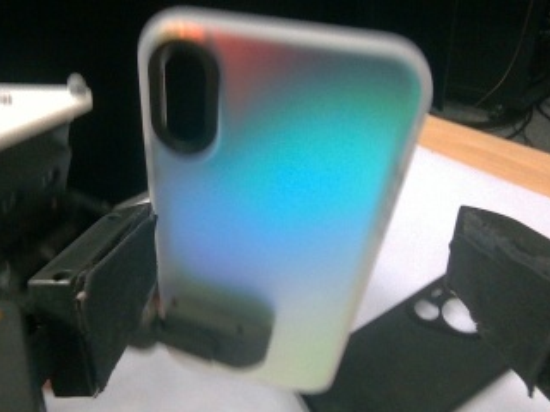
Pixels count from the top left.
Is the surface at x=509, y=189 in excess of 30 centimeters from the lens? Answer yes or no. Yes.
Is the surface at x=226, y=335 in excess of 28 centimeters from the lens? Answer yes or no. No.
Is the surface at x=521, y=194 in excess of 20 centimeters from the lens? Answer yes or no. Yes.
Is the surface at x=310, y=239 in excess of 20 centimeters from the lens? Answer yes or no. No.
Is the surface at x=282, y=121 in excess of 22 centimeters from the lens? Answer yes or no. No.
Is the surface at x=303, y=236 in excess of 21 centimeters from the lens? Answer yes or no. No.
